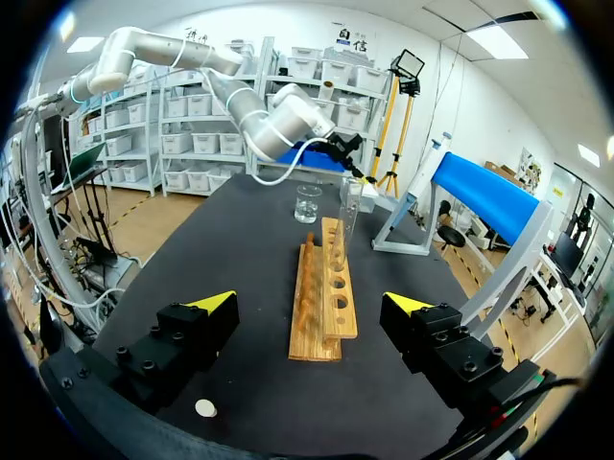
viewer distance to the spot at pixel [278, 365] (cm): 20.9
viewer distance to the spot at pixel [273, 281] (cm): 34.0
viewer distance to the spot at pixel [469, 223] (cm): 218.1
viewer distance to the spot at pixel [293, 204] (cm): 61.1
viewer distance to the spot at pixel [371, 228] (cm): 55.2
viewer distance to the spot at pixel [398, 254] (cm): 46.2
